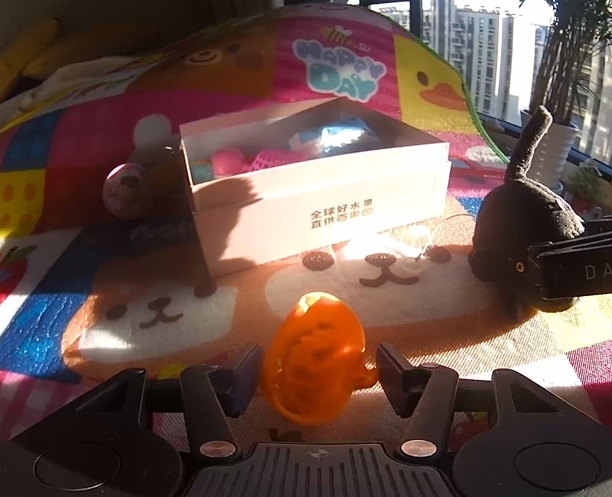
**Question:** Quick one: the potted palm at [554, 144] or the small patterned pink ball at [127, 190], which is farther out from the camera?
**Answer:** potted palm

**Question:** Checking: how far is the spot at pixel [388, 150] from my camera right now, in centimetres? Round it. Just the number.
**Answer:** 22

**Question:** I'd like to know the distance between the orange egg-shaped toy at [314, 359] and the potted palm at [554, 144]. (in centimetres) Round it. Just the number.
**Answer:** 173

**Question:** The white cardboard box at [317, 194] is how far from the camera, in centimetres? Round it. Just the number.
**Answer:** 22

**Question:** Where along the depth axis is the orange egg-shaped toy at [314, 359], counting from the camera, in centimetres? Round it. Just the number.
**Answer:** 12

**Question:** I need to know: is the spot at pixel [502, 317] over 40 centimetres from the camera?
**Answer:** No.

